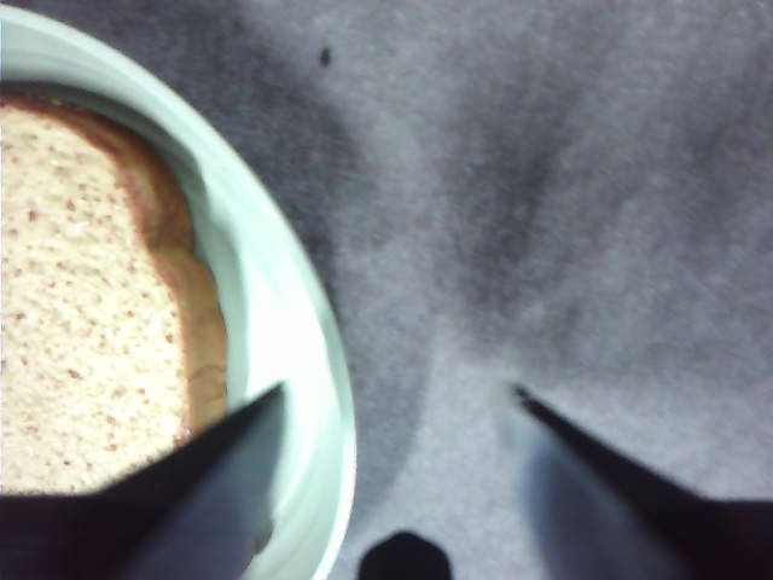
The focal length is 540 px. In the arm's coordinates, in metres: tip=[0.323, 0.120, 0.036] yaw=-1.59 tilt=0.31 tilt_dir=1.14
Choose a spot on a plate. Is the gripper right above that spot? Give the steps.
Plate: pixel (302, 351)
Going straight down, the gripper lands at: (428, 370)
Error right in the image ≈ -0.034 m
Error up in the image ≈ 0.004 m
Image right, in the arm's axes = (cos(yaw), sin(yaw)) = (cos(-1.59), sin(-1.59)) = (-0.019, -1.000)
Image up, in the arm's axes = (-sin(yaw), cos(yaw)) = (1.000, -0.019)
Move = error right × image right + error up × image up = -0.034 × (-0.019, -1.000) + 0.004 × (1.000, -0.019) = (0.005, 0.034) m
Target = tip + move = (0.323, 0.120) + (0.005, 0.034) = (0.328, 0.154) m
Distance to move = √(0.005² + 0.034²) = 0.034 m
Lined up (within 0.02 m)? 0.034 ≥ 0.02, so no
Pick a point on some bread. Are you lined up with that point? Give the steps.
Bread: pixel (85, 314)
Going straight down, the gripper lands at: (428, 370)
Error right in the image ≈ -0.091 m
Error up in the image ≈ 0.013 m
Image right, in the arm's axes = (cos(yaw), sin(yaw)) = (cos(-1.59), sin(-1.59)) = (-0.019, -1.000)
Image up, in the arm's axes = (-sin(yaw), cos(yaw)) = (1.000, -0.019)
Move = error right × image right + error up × image up = -0.091 × (-0.019, -1.000) + 0.013 × (1.000, -0.019) = (0.015, 0.091) m
Target = tip + move = (0.323, 0.120) + (0.015, 0.091) = (0.338, 0.211) m
Distance to move = √(0.015² + 0.091²) = 0.092 m
Lined up (within 0.02 m)? 0.092 ≥ 0.02, so no
